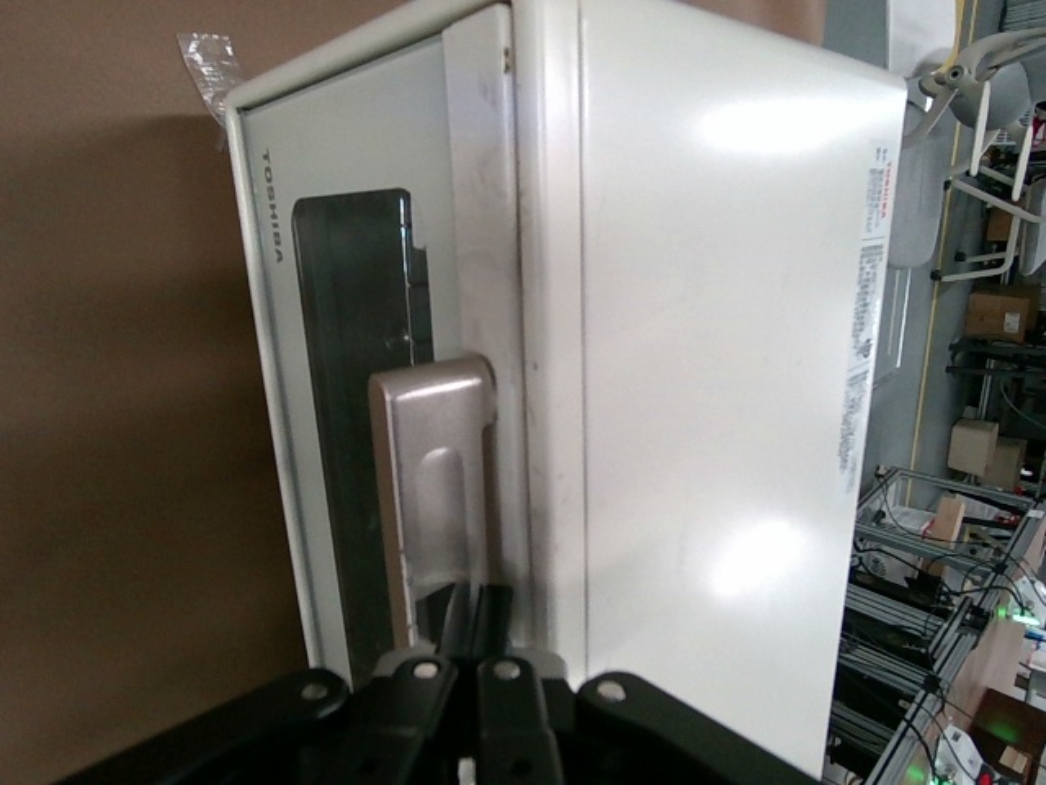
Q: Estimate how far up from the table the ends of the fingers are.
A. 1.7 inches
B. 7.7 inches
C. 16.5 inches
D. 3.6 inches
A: B
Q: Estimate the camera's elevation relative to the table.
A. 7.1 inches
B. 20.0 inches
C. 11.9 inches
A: C
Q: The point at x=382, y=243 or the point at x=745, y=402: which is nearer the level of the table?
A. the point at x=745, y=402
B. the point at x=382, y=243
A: B
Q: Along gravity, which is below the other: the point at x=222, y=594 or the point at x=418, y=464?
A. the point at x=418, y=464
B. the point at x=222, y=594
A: B
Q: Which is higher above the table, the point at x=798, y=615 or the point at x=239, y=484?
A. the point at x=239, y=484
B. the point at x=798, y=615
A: B
